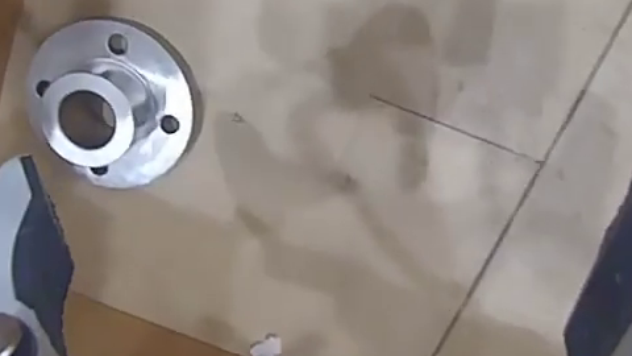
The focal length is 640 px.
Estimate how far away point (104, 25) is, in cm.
19.9
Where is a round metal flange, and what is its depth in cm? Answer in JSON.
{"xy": [111, 98], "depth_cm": 19.1}
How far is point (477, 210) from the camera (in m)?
0.21
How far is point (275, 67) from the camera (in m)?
0.20
